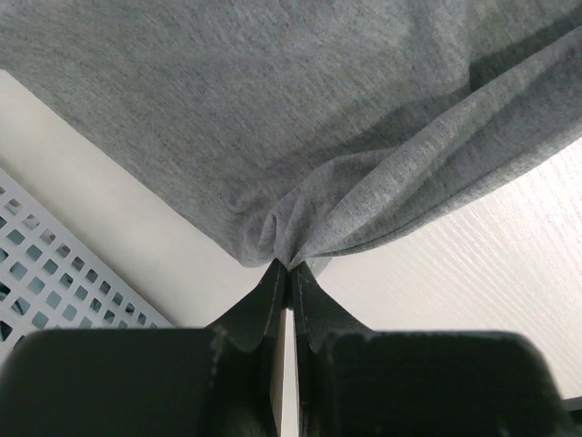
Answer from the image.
Operator: the depth at the surface at [66, 137], in cm?
Robot: The camera is 17.2 cm from the surface at [66, 137].
Operator: the depth at the surface at [322, 29], in cm?
Robot: The camera is 12.9 cm from the surface at [322, 29].
Operator: the depth at the surface at [531, 253], in cm?
Robot: The camera is 17.5 cm from the surface at [531, 253].
Operator: the depth at the surface at [39, 88], in cm?
Robot: The camera is 15.7 cm from the surface at [39, 88].
Operator: the depth at the surface at [48, 240], in cm?
Robot: The camera is 18.7 cm from the surface at [48, 240].
Operator: the depth at the surface at [298, 91], in cm?
Robot: The camera is 14.6 cm from the surface at [298, 91].
Operator: What's the distance from my viewpoint to the surface at [15, 415], in cm?
Robot: Approximately 3.0 cm.
